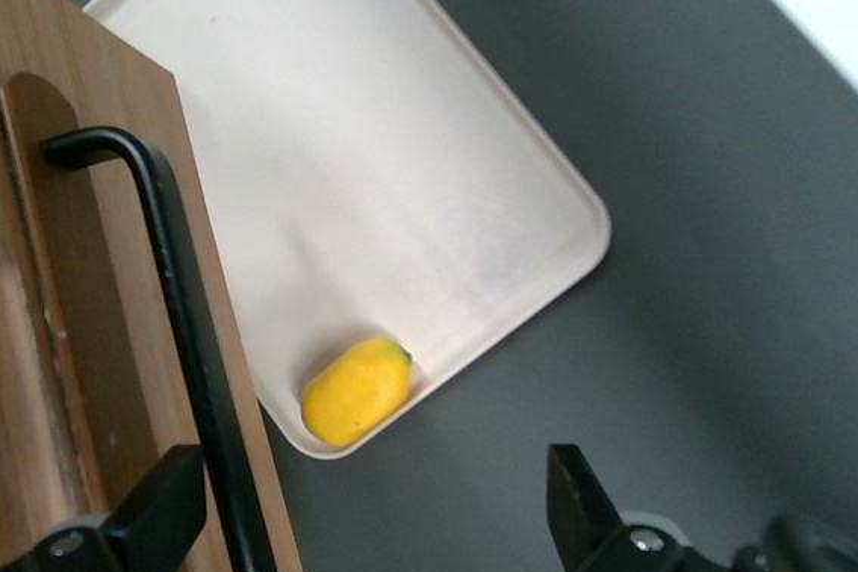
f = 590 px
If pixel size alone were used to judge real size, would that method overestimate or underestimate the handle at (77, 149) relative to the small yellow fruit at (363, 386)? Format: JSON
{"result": "overestimate"}

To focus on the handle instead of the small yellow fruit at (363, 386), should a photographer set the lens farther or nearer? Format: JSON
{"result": "nearer"}

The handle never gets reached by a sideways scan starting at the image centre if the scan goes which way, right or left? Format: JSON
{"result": "right"}

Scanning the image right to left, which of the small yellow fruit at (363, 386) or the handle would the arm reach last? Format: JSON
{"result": "the handle"}

